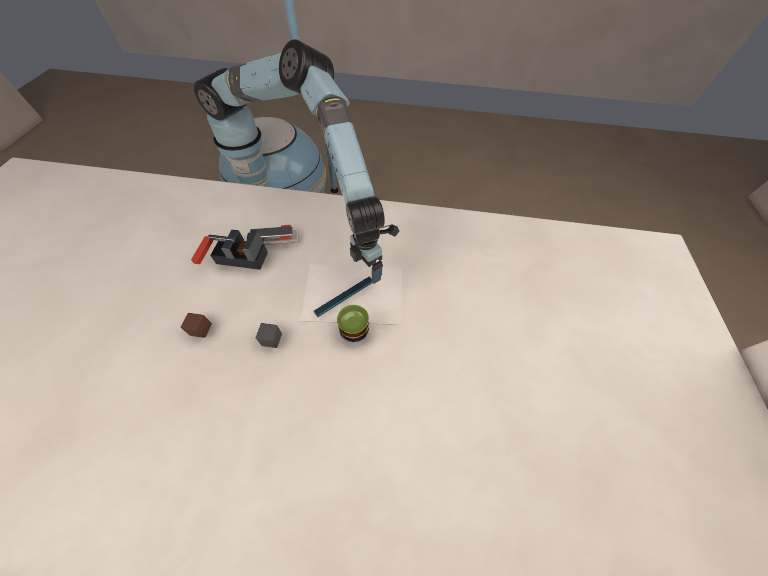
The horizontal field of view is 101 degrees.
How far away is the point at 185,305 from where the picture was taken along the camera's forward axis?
100.3cm

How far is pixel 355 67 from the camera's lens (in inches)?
129.54

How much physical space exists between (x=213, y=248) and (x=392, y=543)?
103.7 cm

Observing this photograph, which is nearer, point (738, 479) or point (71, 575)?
point (71, 575)

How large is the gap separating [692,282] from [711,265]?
1.452m

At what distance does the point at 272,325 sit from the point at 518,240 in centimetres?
91.7

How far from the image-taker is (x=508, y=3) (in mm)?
2715

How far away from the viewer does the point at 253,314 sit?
992mm

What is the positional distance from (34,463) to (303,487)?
65.2cm

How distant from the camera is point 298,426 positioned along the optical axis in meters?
0.821

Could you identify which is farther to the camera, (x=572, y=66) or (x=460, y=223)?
(x=572, y=66)

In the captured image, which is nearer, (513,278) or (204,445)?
(204,445)

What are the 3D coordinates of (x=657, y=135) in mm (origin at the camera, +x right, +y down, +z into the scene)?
(2490, -1388, 2882)

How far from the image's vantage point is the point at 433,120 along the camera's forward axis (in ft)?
9.562

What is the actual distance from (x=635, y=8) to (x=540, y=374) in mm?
3505

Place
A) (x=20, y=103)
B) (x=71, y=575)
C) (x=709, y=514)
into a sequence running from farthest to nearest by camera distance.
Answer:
(x=20, y=103) → (x=709, y=514) → (x=71, y=575)

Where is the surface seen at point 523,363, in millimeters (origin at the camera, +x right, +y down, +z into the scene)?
(410, 222, 930)

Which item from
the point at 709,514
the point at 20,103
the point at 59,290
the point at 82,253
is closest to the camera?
the point at 709,514

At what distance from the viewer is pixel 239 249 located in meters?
1.038

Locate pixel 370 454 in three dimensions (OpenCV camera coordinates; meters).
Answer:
(-0.034, 0.416, 0.791)

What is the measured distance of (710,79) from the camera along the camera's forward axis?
2.966m

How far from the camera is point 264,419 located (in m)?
0.828

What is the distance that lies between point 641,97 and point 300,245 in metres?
3.926
